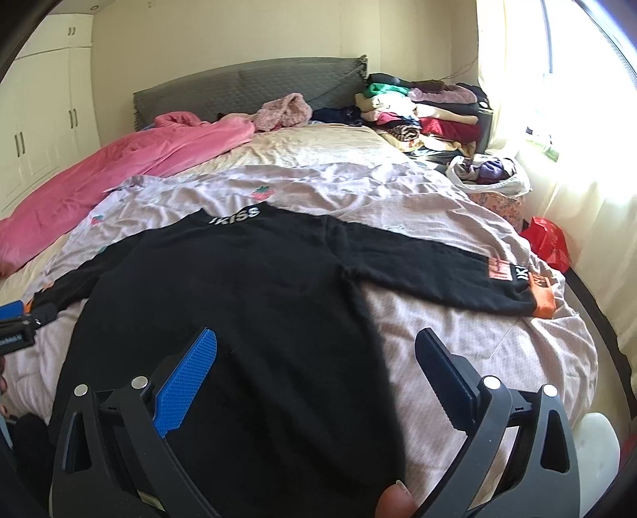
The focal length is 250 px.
In this image, which is closer: the spot at x=117, y=276 or the spot at x=218, y=459? spot at x=218, y=459
In this image, which is closer: the spot at x=366, y=237 or the spot at x=301, y=151? spot at x=366, y=237
In this image, which is closer: the spot at x=445, y=401 or the spot at x=481, y=229? spot at x=445, y=401
Report the depth value at the spot at x=221, y=385. (in millimetres) Just the number. 198
